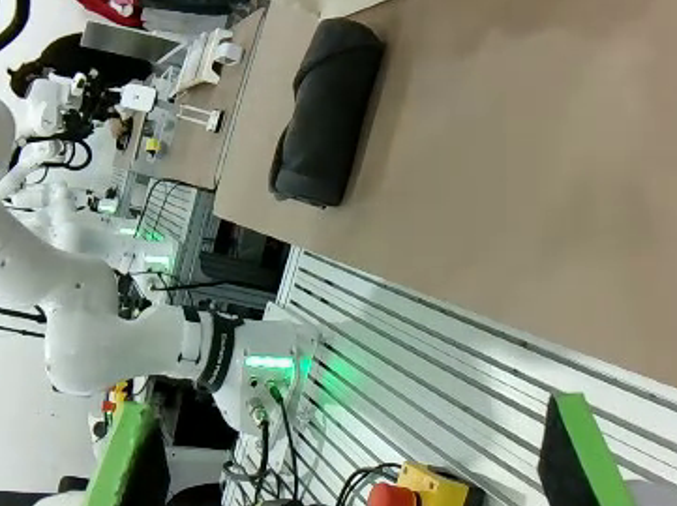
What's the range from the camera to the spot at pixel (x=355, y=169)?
74.2 centimeters

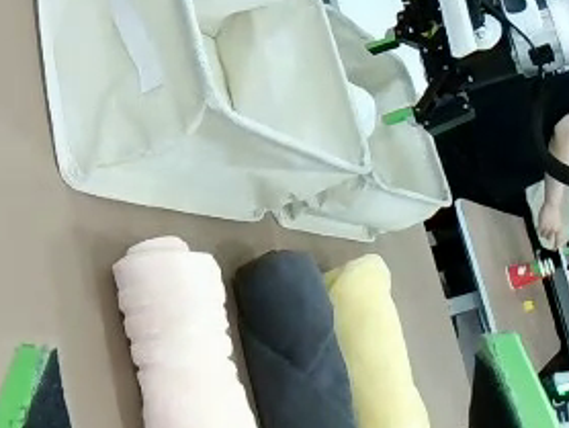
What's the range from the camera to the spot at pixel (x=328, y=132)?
70.6 centimeters

